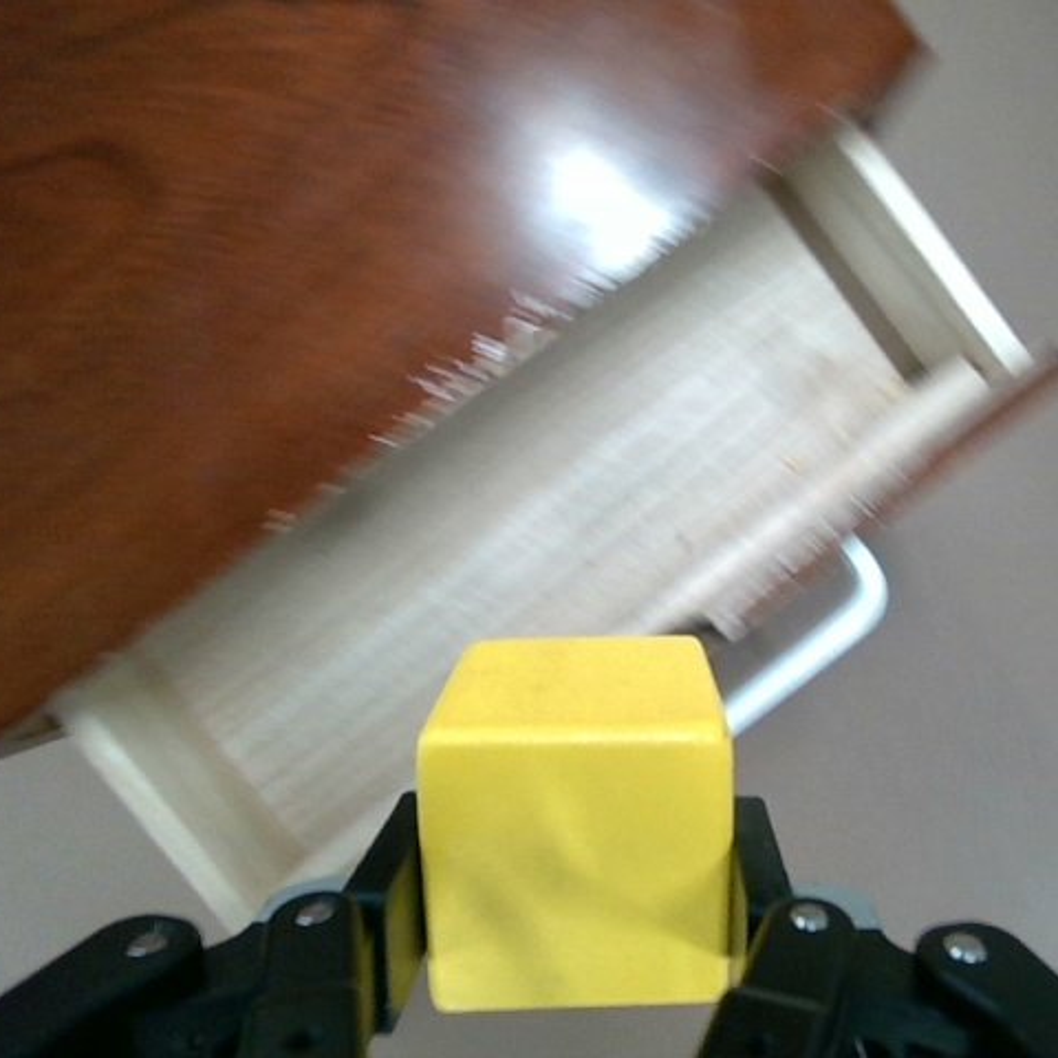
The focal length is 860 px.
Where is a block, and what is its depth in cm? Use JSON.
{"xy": [571, 847], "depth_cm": 13.6}
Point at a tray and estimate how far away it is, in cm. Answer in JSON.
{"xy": [549, 574], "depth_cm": 32.1}
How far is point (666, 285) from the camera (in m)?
0.323
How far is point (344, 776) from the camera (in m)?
0.318
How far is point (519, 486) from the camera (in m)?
0.321
